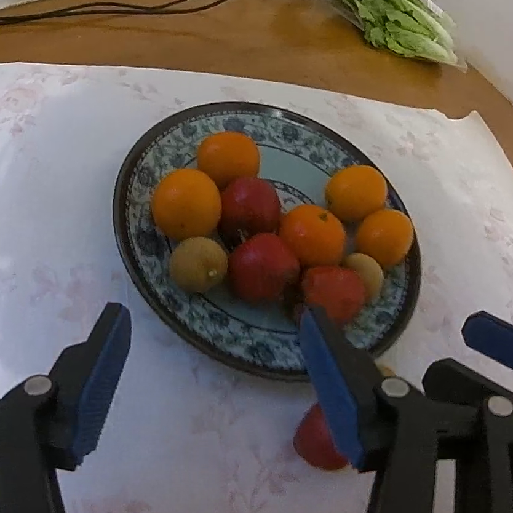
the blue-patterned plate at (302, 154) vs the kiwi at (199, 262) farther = blue-patterned plate
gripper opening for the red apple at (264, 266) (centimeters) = 3.1
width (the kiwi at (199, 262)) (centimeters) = 2.5
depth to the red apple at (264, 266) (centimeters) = 16.1
